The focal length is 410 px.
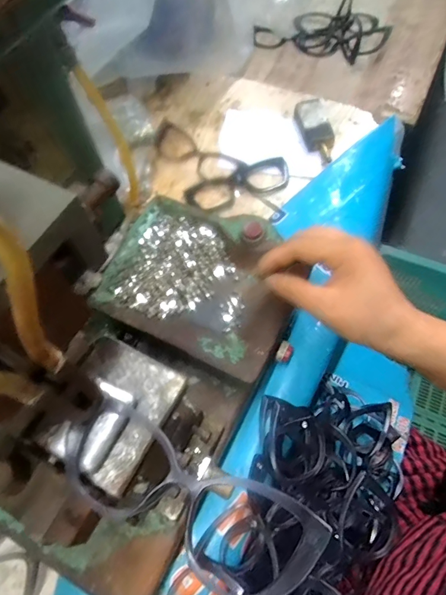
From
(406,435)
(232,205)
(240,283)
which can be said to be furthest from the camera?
(232,205)

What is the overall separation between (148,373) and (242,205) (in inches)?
15.15

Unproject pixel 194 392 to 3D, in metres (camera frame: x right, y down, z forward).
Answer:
(-0.028, 0.093, 0.400)

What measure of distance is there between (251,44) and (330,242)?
2.132 feet

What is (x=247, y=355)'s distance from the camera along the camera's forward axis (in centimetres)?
37.9

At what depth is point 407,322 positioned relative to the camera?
12.69 inches

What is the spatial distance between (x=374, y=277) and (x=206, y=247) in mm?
192

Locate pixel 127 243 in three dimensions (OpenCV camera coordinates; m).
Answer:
(-0.105, -0.059, 0.450)

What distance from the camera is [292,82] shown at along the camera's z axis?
828mm

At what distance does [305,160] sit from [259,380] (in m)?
0.395

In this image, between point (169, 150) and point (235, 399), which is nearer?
point (235, 399)

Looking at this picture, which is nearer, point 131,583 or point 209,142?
point 131,583

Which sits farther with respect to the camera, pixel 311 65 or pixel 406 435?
pixel 311 65

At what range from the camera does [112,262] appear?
43.8 cm

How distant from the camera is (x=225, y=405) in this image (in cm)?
39.0

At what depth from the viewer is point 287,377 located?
1.449 ft

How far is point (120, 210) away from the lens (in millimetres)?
456

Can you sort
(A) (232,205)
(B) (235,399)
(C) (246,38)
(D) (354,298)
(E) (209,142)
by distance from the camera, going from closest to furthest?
(D) (354,298) → (B) (235,399) → (A) (232,205) → (E) (209,142) → (C) (246,38)

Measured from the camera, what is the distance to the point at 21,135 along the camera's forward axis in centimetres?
26.8

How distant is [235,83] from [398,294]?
575mm

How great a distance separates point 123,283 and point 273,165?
1.077 feet

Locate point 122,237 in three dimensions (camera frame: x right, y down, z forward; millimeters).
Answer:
(-110, -66, 449)

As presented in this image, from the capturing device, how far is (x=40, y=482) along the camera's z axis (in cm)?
23.1
